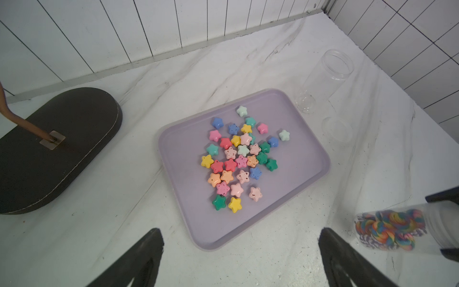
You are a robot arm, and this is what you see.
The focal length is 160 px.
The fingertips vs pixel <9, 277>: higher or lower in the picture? Higher.
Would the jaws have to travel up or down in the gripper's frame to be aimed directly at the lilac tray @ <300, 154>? Down.
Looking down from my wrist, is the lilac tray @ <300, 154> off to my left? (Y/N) N.
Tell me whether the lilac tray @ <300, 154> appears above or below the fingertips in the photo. Above.
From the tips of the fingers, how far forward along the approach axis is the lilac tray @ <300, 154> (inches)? 9.2 in.
